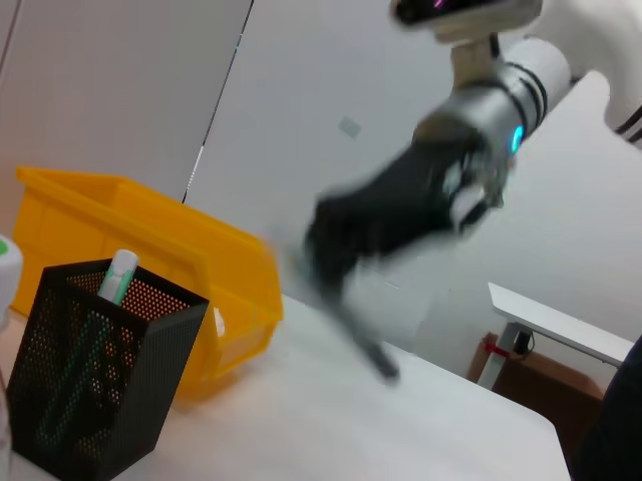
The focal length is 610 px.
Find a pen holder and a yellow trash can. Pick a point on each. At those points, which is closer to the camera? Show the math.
Pen holder: at (98, 368), depth: about 33.5 cm
Yellow trash can: at (76, 217), depth: about 49.0 cm
Comparison: 33.5 < 49.0
Closer to the camera: pen holder
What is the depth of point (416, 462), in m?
0.54
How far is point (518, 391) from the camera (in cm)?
240.9
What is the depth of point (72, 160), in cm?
65.6
